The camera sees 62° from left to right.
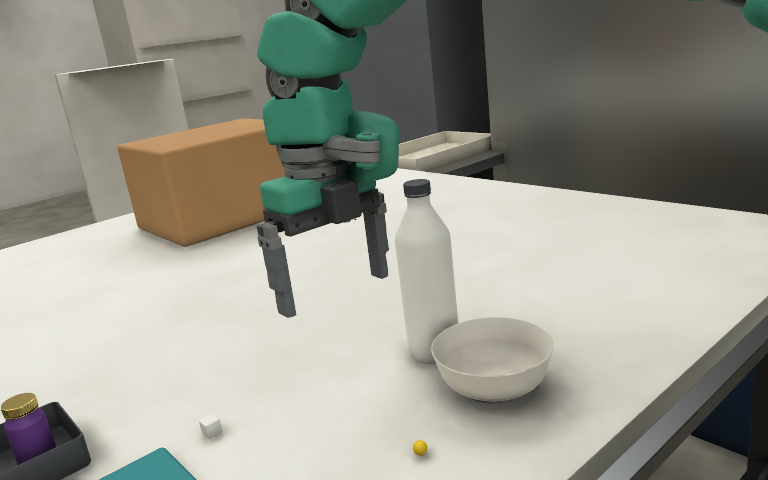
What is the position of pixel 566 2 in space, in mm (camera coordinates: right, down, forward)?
(732, -952, 2561)

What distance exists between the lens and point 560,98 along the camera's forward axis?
2.714 meters

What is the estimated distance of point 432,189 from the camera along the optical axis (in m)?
2.118

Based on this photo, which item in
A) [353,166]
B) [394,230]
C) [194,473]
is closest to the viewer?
[353,166]

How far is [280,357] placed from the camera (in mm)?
1142

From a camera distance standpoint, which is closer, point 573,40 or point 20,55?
point 573,40

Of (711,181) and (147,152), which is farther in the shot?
(711,181)

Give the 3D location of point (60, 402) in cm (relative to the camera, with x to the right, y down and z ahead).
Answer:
(-54.9, 27.6, 108.5)

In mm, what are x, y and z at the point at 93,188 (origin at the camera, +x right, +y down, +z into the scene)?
(-2115, -375, 4651)

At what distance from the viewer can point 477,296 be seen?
1285 mm

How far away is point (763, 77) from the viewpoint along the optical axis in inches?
83.31

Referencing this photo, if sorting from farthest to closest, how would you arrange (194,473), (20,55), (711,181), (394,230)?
(20,55), (711,181), (394,230), (194,473)

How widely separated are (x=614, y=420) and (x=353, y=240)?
3.183 ft

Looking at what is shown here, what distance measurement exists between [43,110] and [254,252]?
19.316 feet

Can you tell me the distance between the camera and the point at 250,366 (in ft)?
3.686

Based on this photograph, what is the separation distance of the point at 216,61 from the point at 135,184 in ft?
11.969

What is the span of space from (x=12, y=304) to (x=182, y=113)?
3.679 m

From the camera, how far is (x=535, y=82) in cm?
278.3

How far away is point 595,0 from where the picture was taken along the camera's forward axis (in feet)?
8.099

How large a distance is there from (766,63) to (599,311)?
1458mm

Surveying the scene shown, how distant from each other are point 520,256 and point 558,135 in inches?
58.05

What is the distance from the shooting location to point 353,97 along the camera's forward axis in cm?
382.9

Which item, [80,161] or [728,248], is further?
[80,161]
